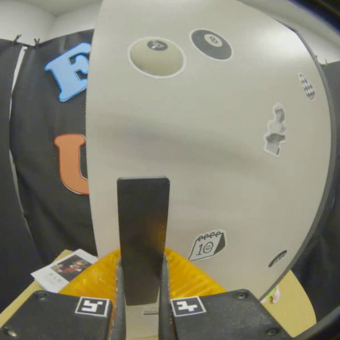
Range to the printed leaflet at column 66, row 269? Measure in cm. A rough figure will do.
46 cm
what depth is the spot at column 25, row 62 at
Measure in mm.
562 mm
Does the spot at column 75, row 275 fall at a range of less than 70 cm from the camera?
yes
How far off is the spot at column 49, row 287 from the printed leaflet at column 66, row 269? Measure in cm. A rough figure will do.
11 cm
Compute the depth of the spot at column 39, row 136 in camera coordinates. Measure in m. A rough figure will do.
0.65 m
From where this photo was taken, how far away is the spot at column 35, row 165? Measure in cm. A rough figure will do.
66 cm
